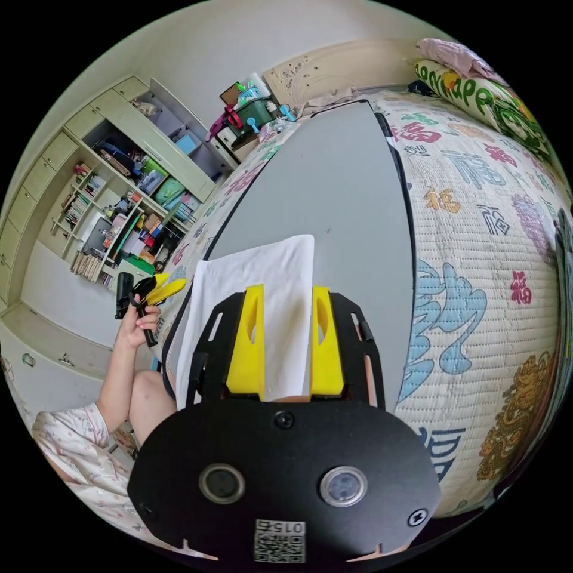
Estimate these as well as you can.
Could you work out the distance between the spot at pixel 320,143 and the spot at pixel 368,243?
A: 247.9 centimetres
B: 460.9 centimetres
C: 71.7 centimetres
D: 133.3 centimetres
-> C
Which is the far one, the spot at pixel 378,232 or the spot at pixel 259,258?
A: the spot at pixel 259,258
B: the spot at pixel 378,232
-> A
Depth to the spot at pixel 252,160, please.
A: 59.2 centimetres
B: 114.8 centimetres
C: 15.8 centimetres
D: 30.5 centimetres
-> B
